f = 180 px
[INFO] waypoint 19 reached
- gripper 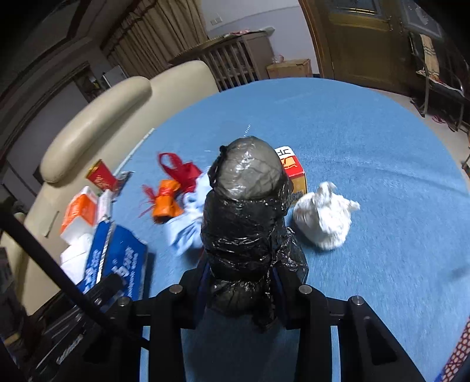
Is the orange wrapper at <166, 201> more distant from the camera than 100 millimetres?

yep

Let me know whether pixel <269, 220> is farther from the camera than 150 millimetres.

nope

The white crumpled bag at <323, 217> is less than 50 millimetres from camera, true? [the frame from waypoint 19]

nope

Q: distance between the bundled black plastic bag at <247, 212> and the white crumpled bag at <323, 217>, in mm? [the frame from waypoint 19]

64

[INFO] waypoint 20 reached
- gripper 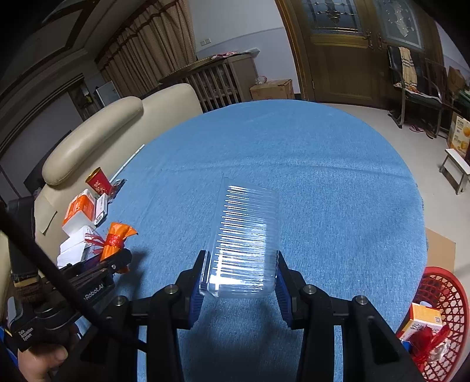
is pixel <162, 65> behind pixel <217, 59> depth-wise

yep

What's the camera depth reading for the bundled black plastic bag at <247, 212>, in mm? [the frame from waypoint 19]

83

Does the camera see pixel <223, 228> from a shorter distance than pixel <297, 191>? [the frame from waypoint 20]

yep

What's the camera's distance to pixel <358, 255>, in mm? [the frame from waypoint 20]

156

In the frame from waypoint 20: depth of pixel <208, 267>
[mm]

93

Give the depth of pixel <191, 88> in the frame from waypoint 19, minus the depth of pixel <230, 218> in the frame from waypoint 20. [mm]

556

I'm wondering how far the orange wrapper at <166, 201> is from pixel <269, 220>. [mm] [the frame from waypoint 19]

187

